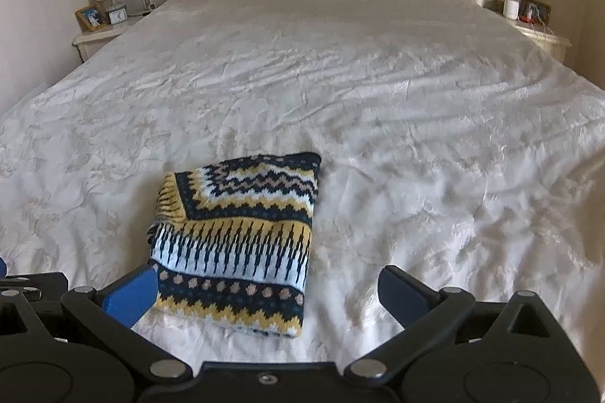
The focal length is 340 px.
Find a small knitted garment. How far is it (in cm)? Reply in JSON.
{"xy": [229, 234], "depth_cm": 36.5}
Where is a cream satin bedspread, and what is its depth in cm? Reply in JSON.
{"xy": [477, 166], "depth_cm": 48.5}
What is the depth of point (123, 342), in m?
0.06
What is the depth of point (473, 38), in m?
0.85
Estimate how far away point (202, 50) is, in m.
0.88
